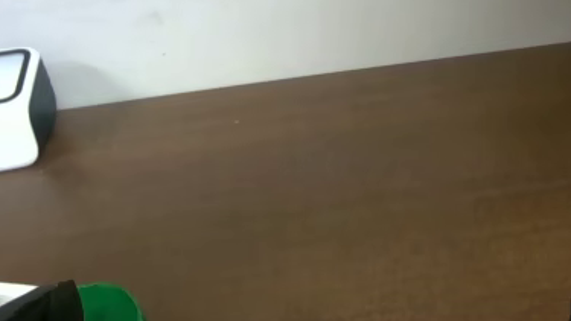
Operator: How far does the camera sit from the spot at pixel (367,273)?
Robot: 0.335 metres
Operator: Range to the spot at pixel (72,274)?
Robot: 0.372 metres
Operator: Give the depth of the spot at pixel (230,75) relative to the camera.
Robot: 0.623 metres
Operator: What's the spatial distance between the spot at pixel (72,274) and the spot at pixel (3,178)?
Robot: 0.189 metres
